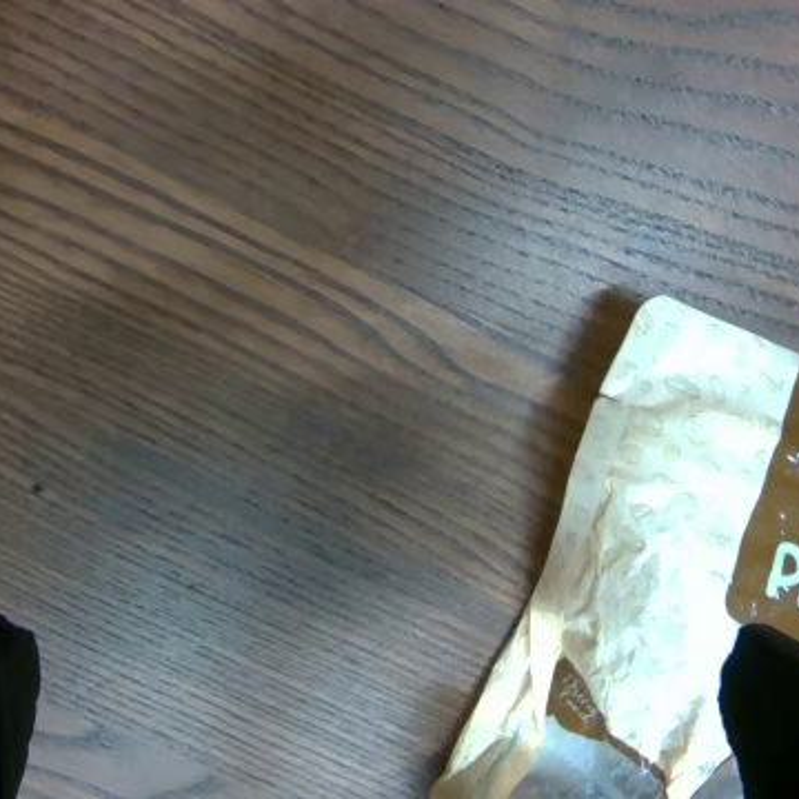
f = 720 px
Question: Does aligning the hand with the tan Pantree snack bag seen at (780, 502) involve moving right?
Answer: yep

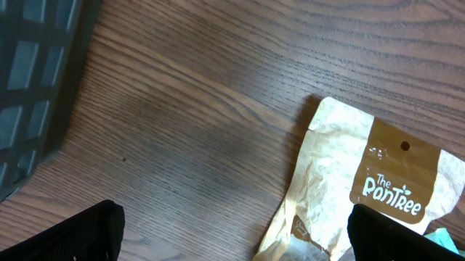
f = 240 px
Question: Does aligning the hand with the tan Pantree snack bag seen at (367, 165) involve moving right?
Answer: yep

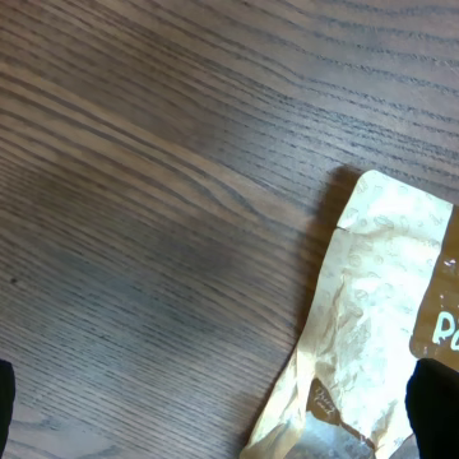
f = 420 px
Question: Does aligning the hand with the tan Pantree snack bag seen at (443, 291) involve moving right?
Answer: yep

